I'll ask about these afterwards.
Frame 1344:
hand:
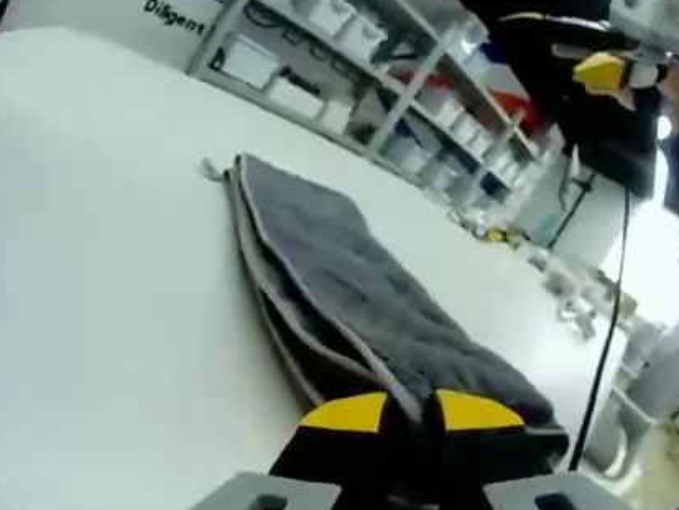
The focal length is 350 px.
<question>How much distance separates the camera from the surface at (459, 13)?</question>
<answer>243.9 centimeters.</answer>
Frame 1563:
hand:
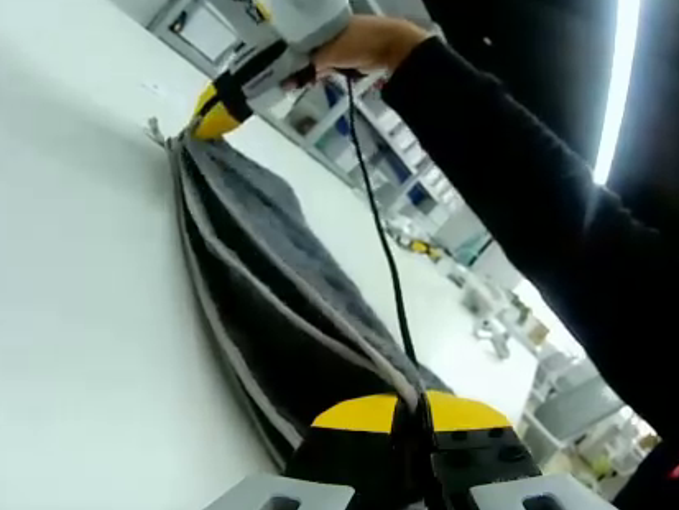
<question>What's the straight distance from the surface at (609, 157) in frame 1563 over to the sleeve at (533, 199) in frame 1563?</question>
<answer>331.4 centimeters.</answer>
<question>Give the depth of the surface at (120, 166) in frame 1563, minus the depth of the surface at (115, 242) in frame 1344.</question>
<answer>3.7 centimeters.</answer>
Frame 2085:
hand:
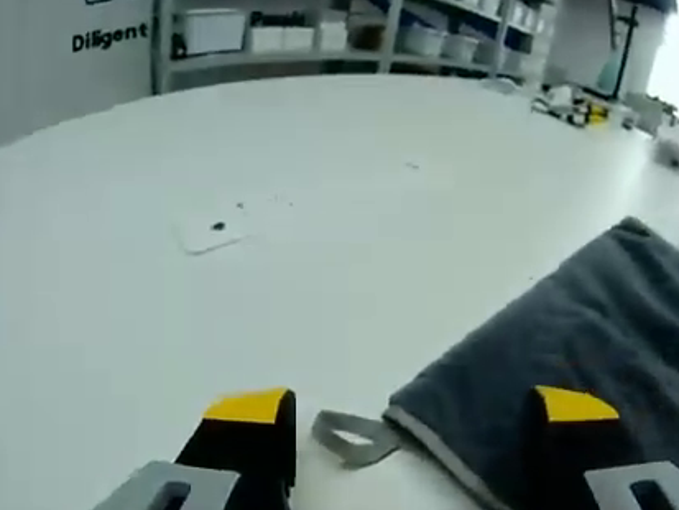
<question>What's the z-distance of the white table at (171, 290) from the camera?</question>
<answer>20.6 centimeters.</answer>
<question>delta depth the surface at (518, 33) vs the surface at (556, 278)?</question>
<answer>309.2 centimeters.</answer>
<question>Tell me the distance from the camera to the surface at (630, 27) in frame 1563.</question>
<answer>111.1 centimeters.</answer>
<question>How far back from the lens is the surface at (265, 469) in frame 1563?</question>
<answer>12.3 centimeters.</answer>
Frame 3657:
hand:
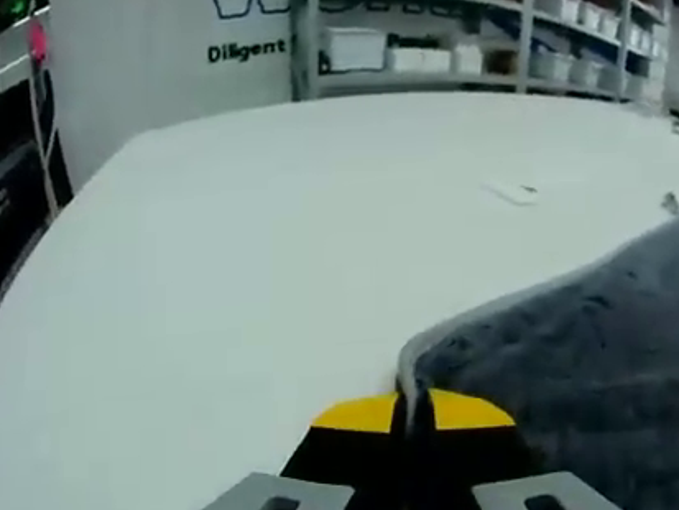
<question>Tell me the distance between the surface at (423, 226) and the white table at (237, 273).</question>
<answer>12.4 centimeters.</answer>
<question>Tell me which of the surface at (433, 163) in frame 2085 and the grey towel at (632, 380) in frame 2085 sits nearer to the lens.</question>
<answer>The grey towel at (632, 380) in frame 2085.</answer>
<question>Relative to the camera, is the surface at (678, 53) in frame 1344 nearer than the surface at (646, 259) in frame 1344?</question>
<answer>Yes.</answer>
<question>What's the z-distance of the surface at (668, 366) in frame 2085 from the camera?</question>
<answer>13.8 centimeters.</answer>
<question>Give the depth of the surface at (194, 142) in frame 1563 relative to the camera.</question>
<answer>31.7 centimeters.</answer>
